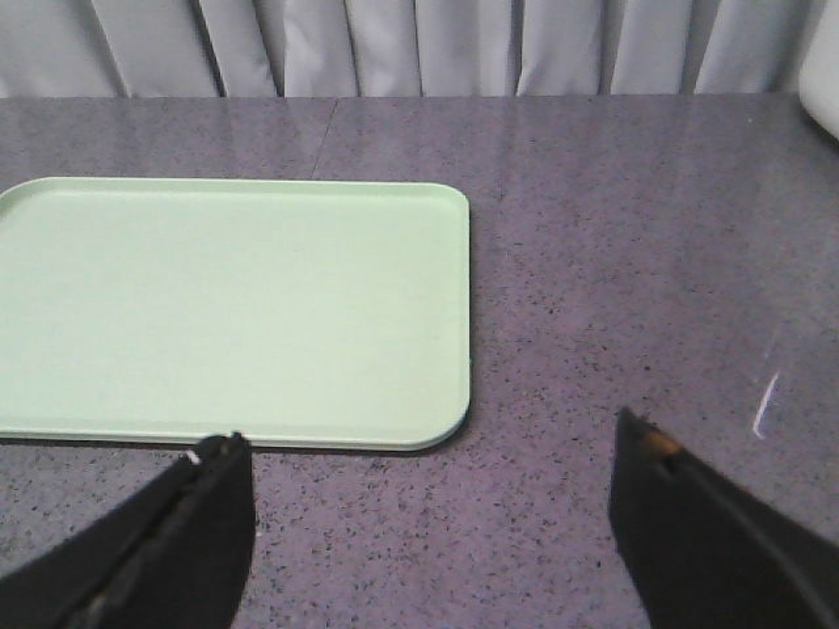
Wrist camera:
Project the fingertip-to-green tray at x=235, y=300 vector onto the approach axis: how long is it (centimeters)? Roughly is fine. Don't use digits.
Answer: thirty centimetres
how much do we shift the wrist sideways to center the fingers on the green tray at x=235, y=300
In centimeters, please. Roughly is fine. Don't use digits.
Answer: left by twelve centimetres
